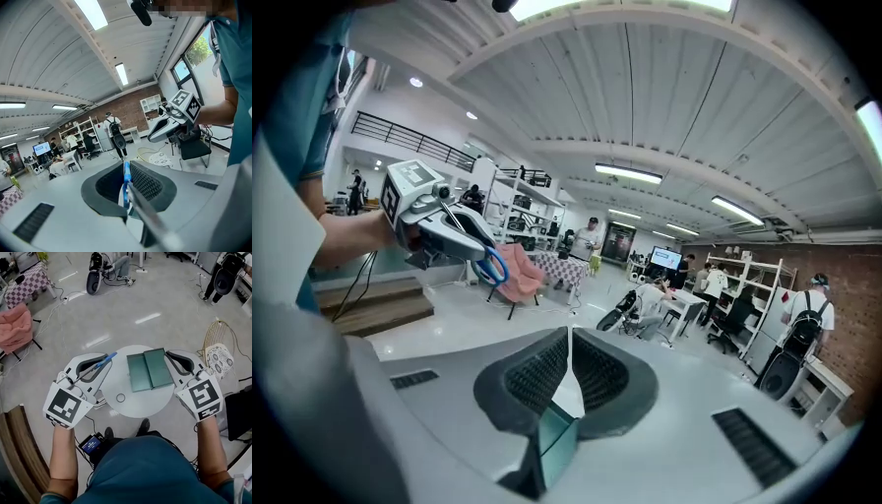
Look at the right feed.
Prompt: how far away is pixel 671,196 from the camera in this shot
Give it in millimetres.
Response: 3758 millimetres

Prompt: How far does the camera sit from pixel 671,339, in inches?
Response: 89.1 inches

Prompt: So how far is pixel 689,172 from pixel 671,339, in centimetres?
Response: 319.0 centimetres

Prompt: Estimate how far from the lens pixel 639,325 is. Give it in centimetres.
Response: 218.5 centimetres

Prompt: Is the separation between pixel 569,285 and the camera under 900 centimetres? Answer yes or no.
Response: yes

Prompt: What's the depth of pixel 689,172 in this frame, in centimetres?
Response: 213.7 centimetres

